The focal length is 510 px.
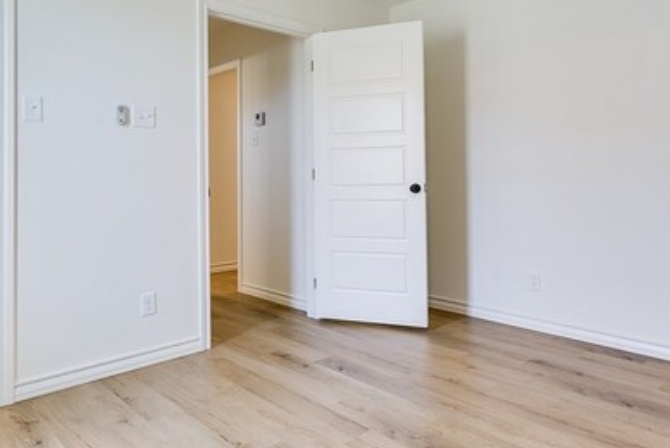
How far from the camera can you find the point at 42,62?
2.45 meters

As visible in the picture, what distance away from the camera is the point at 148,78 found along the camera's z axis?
109 inches

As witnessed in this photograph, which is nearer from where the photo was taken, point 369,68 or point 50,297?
point 50,297

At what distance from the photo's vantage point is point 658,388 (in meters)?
2.34

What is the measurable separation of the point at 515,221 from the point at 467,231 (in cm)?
40

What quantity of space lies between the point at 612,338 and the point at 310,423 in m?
1.86

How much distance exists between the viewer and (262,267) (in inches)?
172

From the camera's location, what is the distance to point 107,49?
263 cm

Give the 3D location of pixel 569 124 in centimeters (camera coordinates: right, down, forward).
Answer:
(145, -61, 296)

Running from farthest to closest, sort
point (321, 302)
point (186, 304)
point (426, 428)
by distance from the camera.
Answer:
point (321, 302)
point (186, 304)
point (426, 428)

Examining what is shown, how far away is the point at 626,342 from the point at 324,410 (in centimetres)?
180

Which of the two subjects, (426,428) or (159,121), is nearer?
(426,428)

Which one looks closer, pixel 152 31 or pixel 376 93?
pixel 152 31

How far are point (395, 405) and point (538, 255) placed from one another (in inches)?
58.8

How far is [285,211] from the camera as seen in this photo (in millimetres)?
4065

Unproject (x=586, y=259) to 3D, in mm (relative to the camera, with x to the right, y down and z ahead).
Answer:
(1522, 210, 2955)

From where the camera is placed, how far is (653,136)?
261 centimetres

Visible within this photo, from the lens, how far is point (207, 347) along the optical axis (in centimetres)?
312

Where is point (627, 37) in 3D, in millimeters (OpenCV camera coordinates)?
(1675, -1065, 2652)

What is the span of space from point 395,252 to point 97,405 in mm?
1830

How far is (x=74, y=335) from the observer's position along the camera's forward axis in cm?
267

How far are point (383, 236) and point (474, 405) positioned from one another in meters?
1.38

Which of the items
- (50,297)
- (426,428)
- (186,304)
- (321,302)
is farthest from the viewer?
(321,302)
